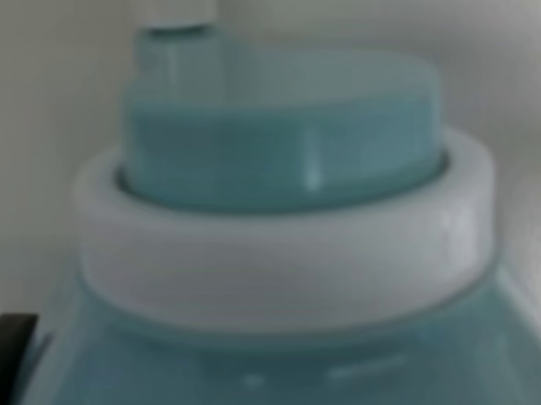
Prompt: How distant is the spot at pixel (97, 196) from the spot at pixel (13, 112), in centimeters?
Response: 1.9 centimeters

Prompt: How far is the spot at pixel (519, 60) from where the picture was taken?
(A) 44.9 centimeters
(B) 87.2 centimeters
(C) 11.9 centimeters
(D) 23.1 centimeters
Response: (C) 11.9 centimeters

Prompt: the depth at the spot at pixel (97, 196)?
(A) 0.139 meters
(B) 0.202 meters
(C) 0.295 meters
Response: (A) 0.139 meters

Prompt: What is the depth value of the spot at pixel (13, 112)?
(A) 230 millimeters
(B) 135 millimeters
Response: (B) 135 millimeters

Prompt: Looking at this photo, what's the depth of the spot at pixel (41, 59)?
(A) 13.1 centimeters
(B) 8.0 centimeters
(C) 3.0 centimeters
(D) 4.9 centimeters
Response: (A) 13.1 centimeters

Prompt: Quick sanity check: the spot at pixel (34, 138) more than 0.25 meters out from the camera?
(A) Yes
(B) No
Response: (B) No

